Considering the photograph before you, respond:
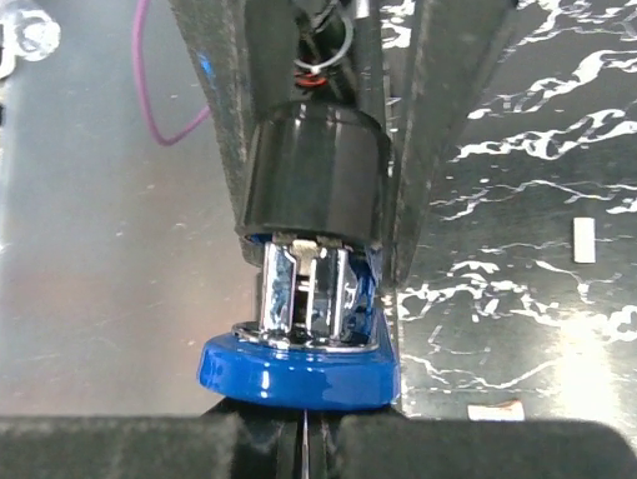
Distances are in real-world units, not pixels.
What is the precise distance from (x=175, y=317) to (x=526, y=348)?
0.336m

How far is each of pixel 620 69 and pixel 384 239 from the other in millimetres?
424

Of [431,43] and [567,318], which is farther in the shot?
[567,318]

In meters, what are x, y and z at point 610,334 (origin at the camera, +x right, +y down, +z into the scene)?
(0.226, 0.074, 0.376)

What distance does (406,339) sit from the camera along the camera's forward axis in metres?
0.423

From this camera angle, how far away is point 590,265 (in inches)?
15.44

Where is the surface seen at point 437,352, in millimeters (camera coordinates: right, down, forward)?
(101, 96, 412)

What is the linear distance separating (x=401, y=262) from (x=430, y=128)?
3.0cm

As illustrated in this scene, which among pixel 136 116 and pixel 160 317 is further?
pixel 136 116

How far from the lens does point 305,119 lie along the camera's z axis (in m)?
0.093

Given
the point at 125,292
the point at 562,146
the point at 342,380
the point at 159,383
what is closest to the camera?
the point at 342,380

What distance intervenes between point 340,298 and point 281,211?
0.063ft

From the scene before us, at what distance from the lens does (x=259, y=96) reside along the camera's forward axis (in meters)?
0.099

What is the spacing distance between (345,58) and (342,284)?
0.450 meters

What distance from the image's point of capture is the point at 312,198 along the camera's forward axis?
8.9 cm

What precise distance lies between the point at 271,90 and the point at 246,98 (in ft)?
0.037

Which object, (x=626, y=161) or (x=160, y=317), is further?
(x=160, y=317)

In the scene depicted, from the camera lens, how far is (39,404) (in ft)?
1.753

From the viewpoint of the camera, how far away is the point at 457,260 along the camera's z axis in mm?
426

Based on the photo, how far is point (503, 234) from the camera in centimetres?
41.9

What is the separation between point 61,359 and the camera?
1.767 feet

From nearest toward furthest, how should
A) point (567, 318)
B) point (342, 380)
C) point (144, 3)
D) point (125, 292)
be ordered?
1. point (342, 380)
2. point (567, 318)
3. point (125, 292)
4. point (144, 3)

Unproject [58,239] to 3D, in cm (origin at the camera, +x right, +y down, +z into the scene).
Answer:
(-31.3, 0.0, 58.2)
